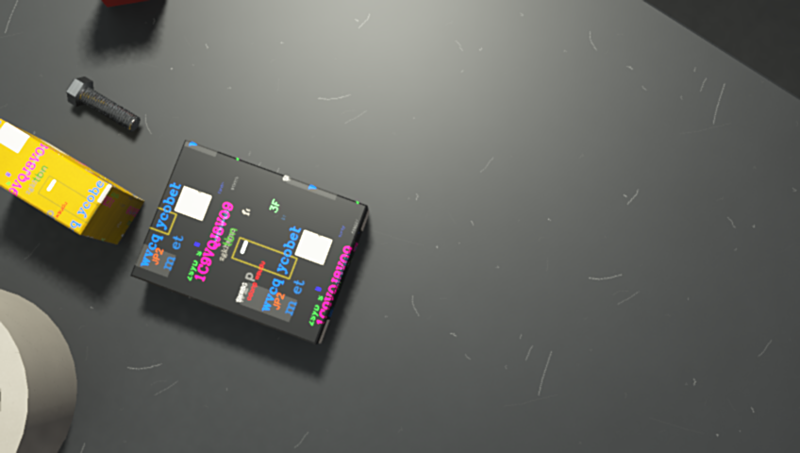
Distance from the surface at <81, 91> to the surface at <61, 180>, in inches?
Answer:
2.3
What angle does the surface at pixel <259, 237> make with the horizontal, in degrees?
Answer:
0
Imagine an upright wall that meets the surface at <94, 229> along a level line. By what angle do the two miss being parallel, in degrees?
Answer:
0
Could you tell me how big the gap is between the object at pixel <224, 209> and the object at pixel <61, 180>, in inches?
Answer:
0.6
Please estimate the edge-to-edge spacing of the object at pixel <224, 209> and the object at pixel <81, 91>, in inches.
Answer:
1.2
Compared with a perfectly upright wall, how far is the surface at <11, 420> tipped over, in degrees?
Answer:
90
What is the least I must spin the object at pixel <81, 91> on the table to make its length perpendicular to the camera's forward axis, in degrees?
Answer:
31
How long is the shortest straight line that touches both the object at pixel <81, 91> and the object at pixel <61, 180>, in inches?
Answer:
0.8
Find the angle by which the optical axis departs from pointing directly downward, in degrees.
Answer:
7
